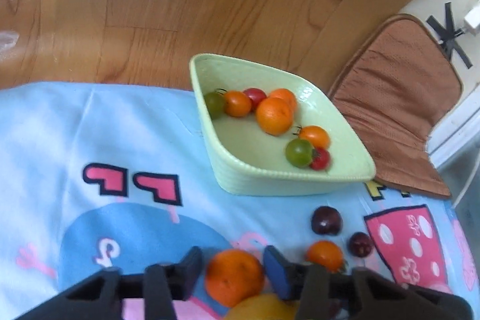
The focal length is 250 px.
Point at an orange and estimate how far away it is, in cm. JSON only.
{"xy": [234, 278], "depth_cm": 13.7}
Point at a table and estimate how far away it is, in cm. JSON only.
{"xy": [29, 152], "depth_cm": 15.0}
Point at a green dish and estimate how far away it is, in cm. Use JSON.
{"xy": [283, 182], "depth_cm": 17.7}
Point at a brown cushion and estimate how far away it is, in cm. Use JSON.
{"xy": [397, 99], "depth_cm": 36.4}
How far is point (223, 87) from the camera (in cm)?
26.1
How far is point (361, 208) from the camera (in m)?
0.257
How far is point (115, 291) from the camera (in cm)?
7.5
